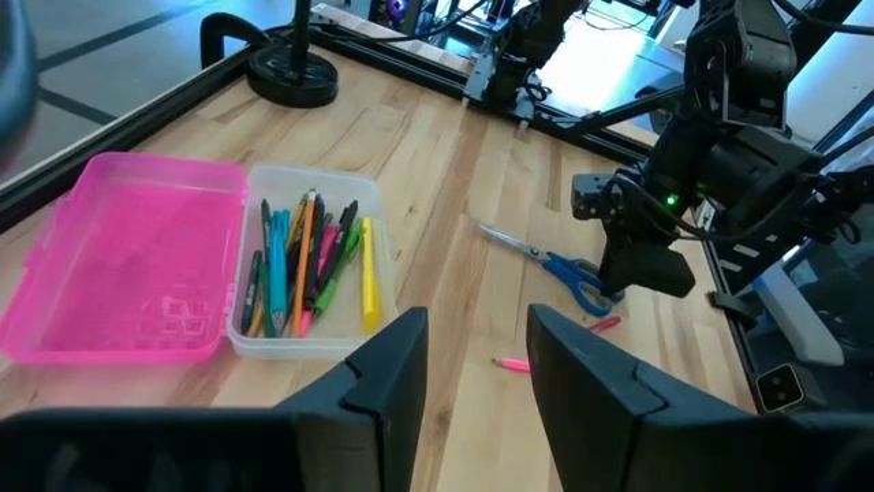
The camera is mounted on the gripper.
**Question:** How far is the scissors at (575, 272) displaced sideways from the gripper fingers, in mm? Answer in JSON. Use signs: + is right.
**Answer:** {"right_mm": 147}

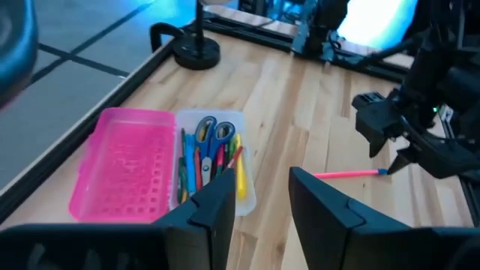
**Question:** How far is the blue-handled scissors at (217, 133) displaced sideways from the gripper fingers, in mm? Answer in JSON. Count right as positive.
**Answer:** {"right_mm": -57}

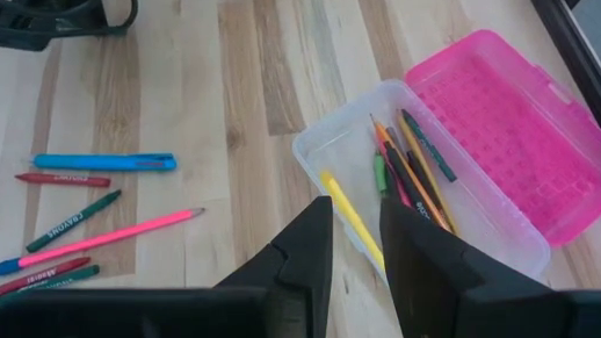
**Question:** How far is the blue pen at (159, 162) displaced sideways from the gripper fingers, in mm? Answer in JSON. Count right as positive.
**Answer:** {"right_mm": -166}

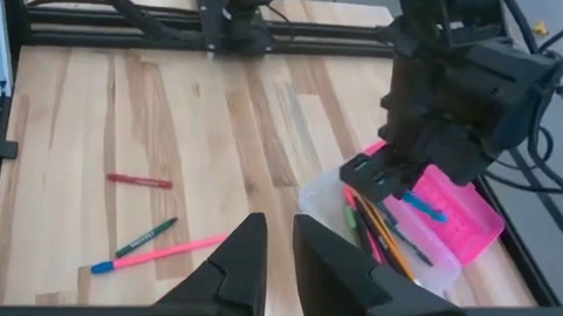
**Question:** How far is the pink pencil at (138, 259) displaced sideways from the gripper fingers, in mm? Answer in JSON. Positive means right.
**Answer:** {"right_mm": -138}

